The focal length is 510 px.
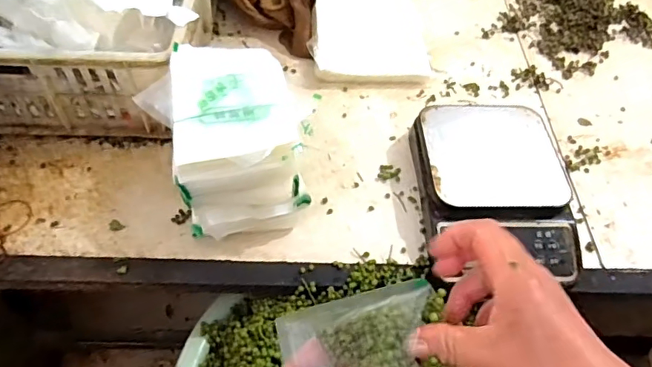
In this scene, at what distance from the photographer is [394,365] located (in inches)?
12.22

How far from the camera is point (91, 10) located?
0.528m

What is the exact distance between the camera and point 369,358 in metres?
0.319

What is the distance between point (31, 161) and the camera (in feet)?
1.901

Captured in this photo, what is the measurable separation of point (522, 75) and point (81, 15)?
566mm

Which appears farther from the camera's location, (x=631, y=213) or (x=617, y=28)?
(x=617, y=28)

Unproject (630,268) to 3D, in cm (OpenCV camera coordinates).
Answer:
(32.5, 9.1, 53.7)

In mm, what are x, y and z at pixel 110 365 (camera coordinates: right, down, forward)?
(-380, 321, 902)

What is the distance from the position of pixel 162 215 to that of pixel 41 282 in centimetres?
12.9

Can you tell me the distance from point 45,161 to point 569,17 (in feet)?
2.526

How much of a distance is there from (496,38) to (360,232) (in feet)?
1.357

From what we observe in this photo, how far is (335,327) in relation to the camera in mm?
357

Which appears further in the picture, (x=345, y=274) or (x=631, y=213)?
(x=631, y=213)

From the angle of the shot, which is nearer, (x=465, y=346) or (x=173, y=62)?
(x=465, y=346)

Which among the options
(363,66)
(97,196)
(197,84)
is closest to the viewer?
(197,84)

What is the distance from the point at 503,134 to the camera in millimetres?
578

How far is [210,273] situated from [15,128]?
0.986 ft

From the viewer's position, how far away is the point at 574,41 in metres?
0.760

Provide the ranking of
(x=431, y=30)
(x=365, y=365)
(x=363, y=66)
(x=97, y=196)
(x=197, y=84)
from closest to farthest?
(x=365, y=365) → (x=197, y=84) → (x=97, y=196) → (x=363, y=66) → (x=431, y=30)

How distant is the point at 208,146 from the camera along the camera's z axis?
0.444 m

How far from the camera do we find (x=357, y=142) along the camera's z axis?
627mm

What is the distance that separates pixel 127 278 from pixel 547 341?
391 millimetres

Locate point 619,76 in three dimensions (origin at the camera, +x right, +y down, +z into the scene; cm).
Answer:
(42.5, -15.5, 72.7)
